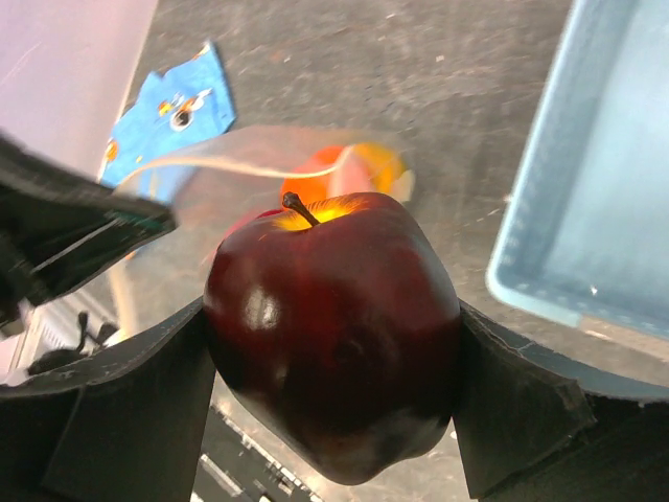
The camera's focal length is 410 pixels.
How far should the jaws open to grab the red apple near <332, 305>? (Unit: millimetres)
68 millimetres
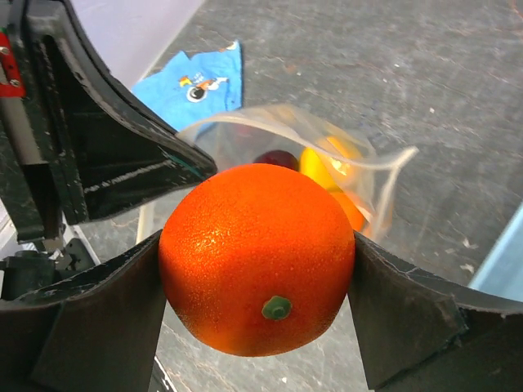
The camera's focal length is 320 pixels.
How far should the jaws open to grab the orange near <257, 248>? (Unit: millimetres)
70 millimetres
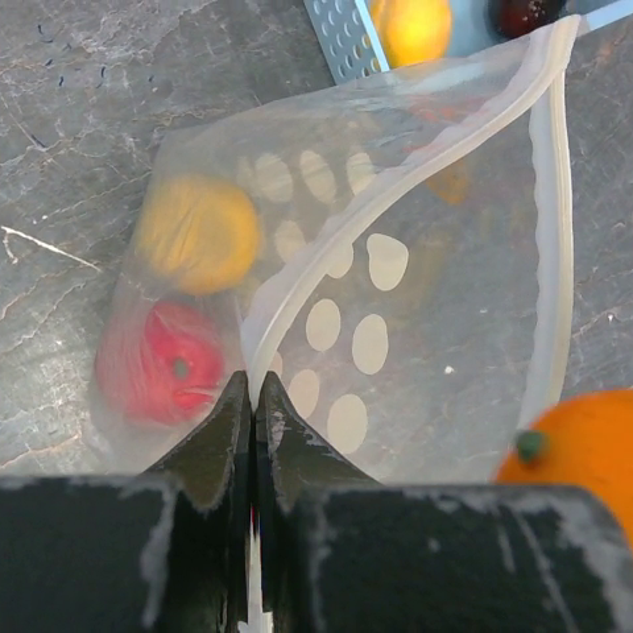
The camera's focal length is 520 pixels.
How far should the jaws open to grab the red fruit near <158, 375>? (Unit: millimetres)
89 millimetres
